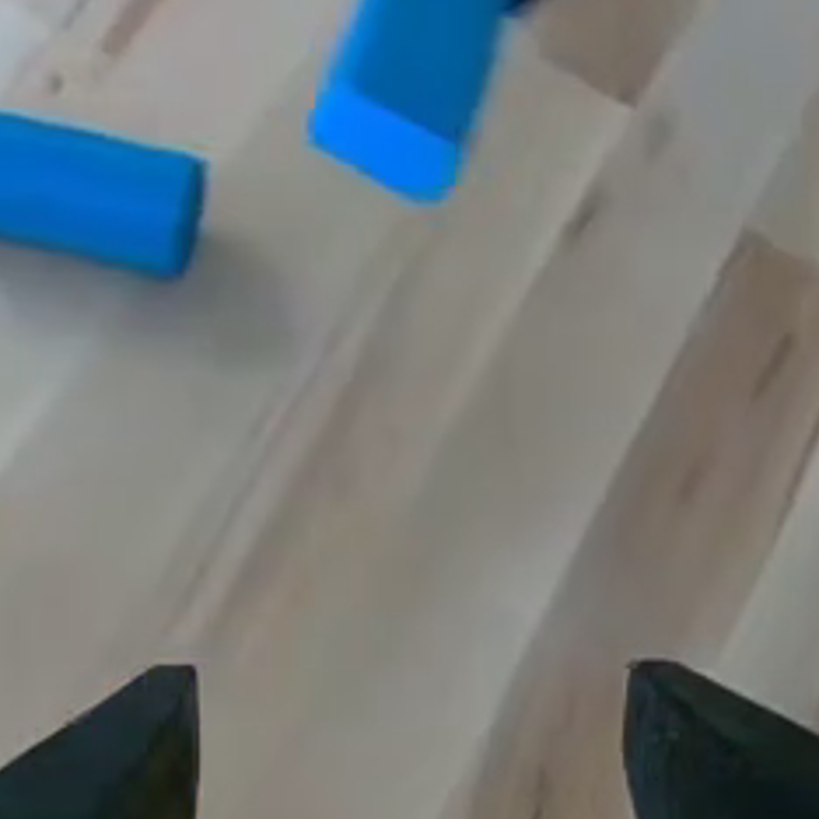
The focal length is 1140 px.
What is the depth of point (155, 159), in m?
0.28
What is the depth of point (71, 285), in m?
0.30
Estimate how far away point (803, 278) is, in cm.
32.0
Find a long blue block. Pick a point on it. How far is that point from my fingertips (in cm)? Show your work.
Where the fingertips would meet: at (427, 723), depth ~ 11.0 cm
Long blue block: at (397, 110), depth ~ 18.7 cm
Ahead = object depth - fingertip depth = 18.7 - 11.0 = 7.7 cm
Right of the fingertips ~ 0.2 cm
Down from the fingertips ~ -8.7 cm
Total distance = sqrt(ahead**2 + right**2 + down**2) = sqrt(7.7**2 + 0.2**2 + (-8.7)**2) = 11.6 cm
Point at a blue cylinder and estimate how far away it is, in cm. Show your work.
Location: (61, 187)
Edge pixels: (57, 249), (86, 130)
Size in the image = sqrt((86 - 57)**2 + (249 - 130)**2) = 122 px
Actual size ~ 3.0 cm
Depth = focal length * actual size / size in the image = 1140 * 3.0 / 122 = 28.0 cm
